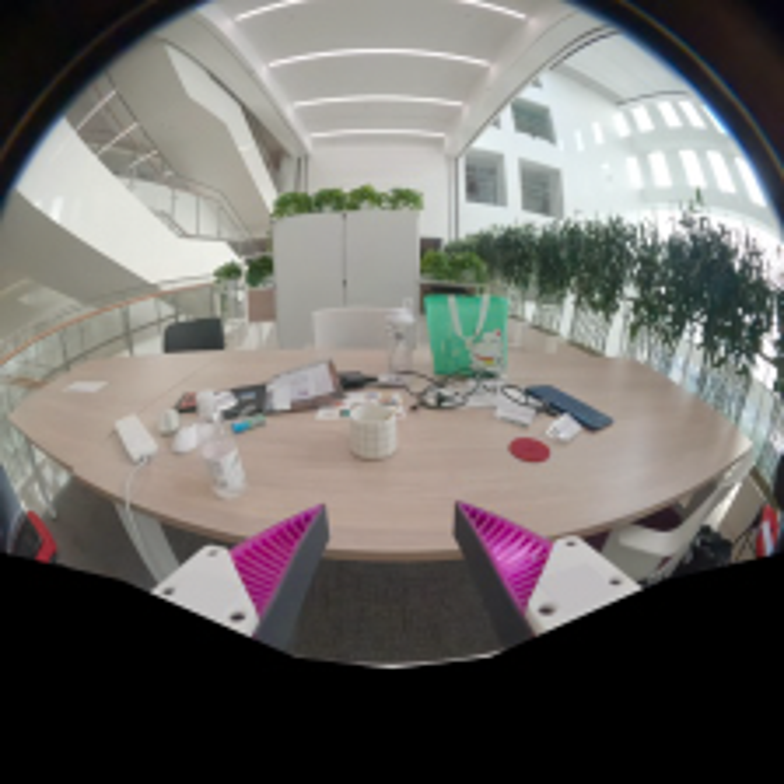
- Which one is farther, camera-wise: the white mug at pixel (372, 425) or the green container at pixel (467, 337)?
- The green container.
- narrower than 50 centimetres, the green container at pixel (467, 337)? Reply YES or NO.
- YES
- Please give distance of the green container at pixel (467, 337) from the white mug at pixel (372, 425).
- Close to 0.507 metres.
